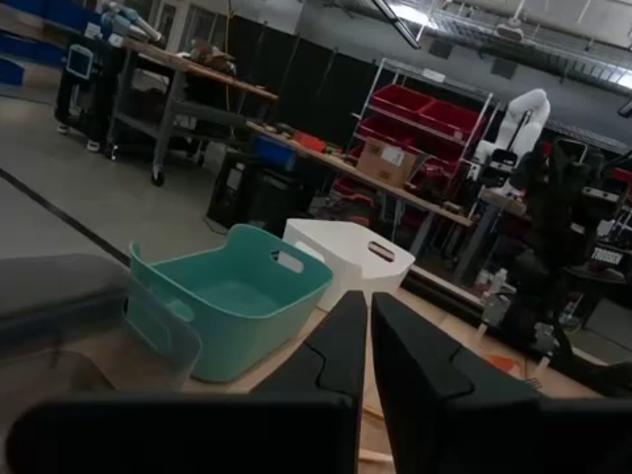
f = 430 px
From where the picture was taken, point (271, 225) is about 121.5 in away.
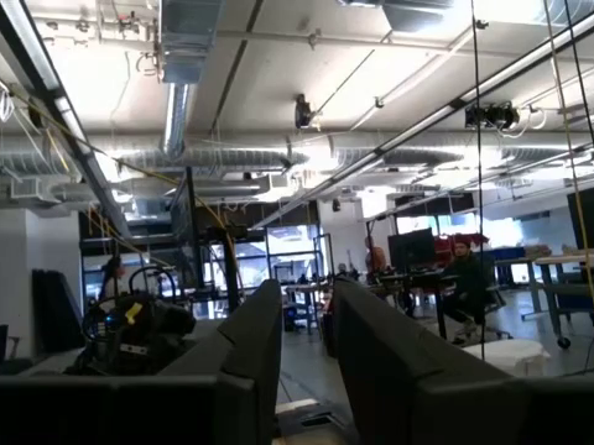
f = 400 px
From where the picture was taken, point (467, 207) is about 214.1 in away.
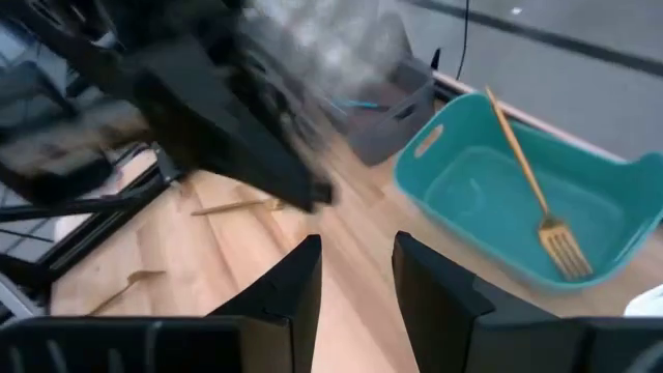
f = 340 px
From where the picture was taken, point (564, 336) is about 1.6 in away.
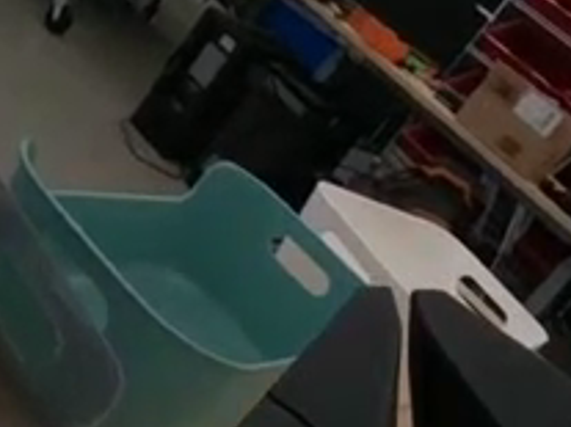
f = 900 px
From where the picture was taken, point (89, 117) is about 123.5 in away.
